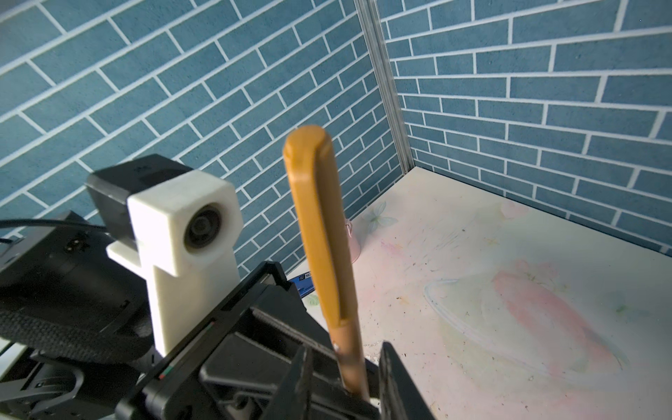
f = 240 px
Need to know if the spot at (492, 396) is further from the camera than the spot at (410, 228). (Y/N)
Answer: N
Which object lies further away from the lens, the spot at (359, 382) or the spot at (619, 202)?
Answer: the spot at (619, 202)
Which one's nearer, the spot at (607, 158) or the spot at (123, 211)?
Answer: the spot at (123, 211)
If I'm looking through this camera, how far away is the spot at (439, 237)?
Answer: 55.3 cm
